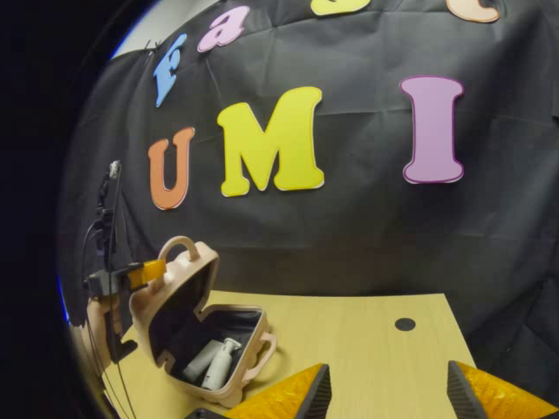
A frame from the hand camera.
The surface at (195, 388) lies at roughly 18.0 in from the camera.
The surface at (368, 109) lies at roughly 27.7 in from the camera.
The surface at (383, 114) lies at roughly 27.3 in from the camera.
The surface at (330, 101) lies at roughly 28.7 in from the camera.
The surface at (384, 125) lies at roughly 27.4 in from the camera.
